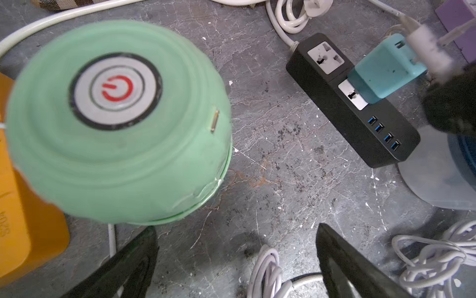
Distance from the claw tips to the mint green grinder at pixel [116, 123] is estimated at 0.080 m.
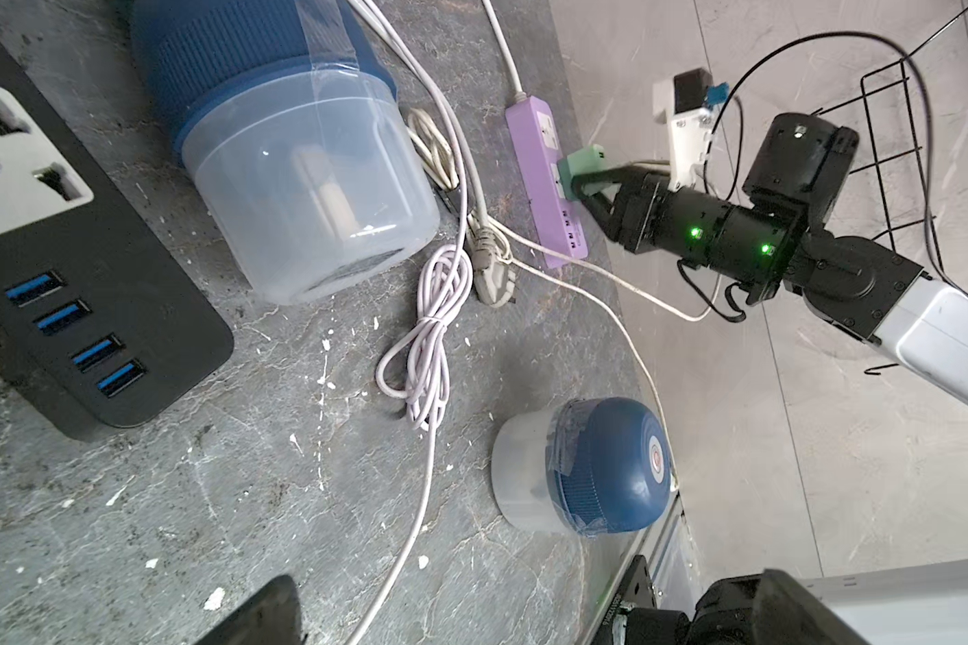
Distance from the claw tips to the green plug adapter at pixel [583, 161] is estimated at 0.427 m.
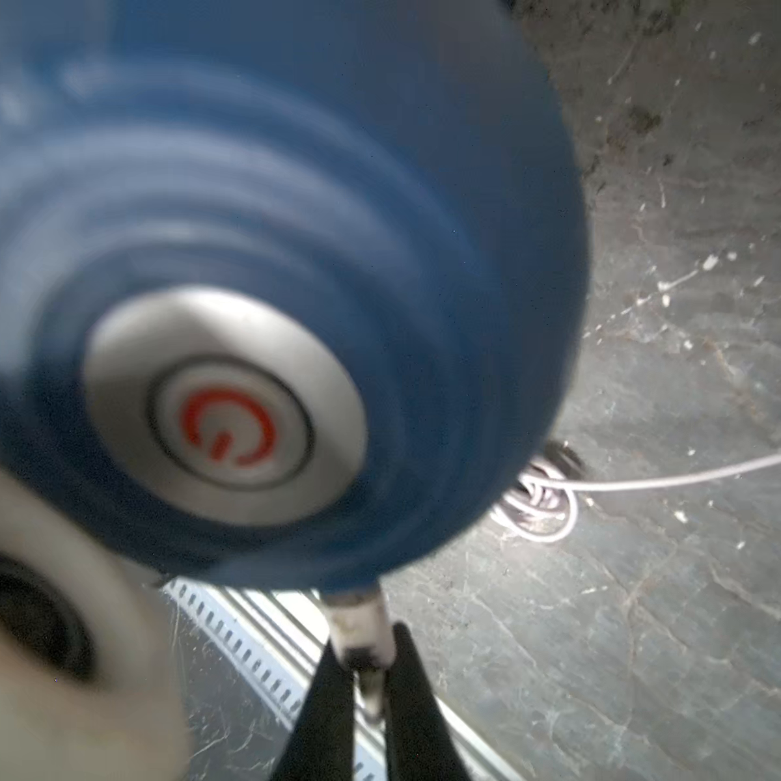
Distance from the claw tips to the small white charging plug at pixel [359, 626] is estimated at 0.020 m.
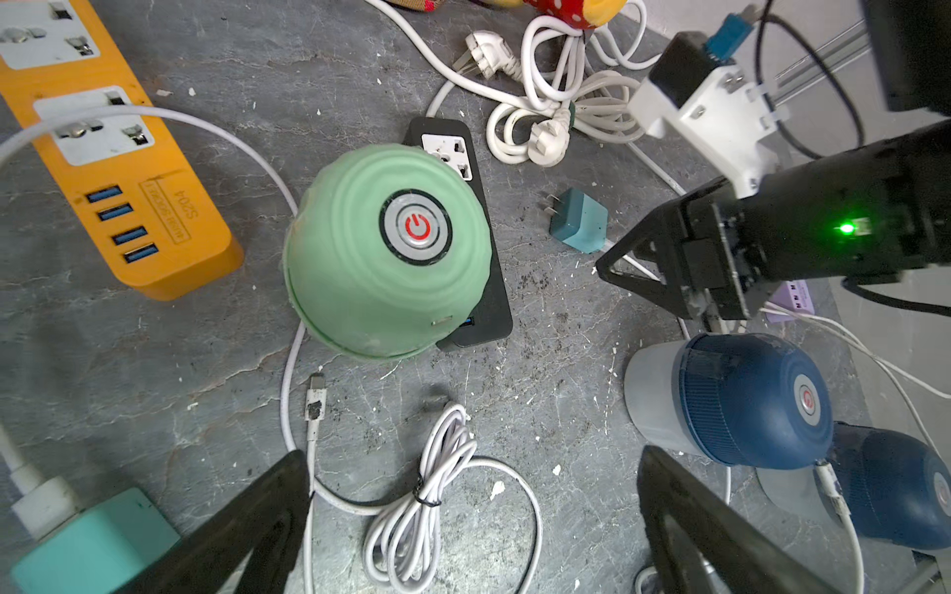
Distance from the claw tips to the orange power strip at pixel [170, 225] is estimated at 0.184 m.
